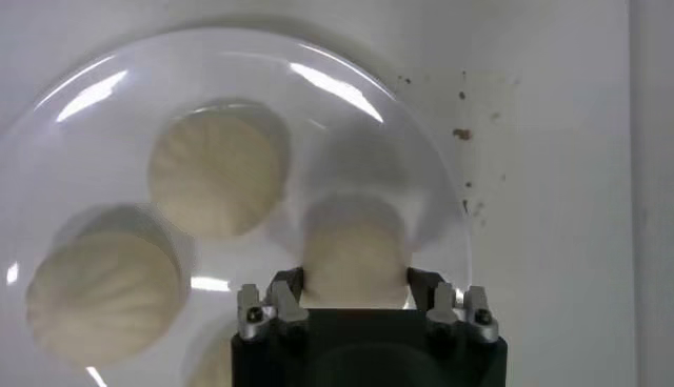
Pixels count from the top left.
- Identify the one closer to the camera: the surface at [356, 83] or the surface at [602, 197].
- The surface at [356, 83]
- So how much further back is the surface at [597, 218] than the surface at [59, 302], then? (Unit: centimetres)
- 8.3 centimeters
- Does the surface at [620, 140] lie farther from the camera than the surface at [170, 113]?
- Yes
